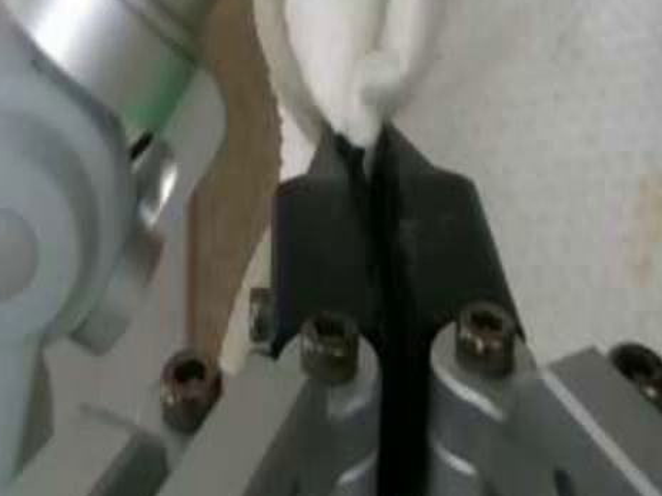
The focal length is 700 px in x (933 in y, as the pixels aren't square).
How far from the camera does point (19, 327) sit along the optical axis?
0.230 m

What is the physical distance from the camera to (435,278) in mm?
104

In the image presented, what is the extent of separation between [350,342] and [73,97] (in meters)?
0.168

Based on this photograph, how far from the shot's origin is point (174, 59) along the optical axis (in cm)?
23.5

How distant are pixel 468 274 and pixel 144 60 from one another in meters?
0.156

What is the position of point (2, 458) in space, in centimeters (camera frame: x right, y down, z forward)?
(-11.5, 5.5, 24.2)

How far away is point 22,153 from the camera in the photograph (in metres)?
0.215

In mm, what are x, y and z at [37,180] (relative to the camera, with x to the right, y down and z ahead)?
(-94, -16, 217)

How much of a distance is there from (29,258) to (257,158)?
518mm

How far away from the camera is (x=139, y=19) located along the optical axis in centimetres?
22.2

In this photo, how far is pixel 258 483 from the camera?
2.80 inches

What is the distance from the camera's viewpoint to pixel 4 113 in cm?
21.8

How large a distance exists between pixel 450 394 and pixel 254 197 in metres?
0.661

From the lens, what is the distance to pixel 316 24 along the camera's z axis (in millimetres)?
133

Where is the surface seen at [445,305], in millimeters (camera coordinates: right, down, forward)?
(16, 6, 100)

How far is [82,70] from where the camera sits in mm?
219
